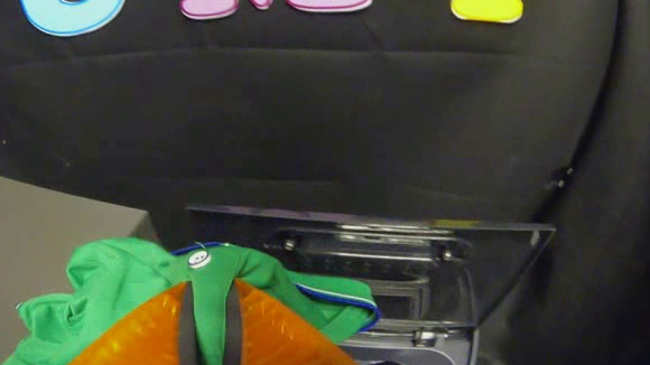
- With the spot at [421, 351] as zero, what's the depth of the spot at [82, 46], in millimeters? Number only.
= 194
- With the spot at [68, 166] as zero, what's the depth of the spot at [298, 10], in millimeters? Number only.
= -274
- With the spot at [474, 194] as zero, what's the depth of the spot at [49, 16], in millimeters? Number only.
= -377
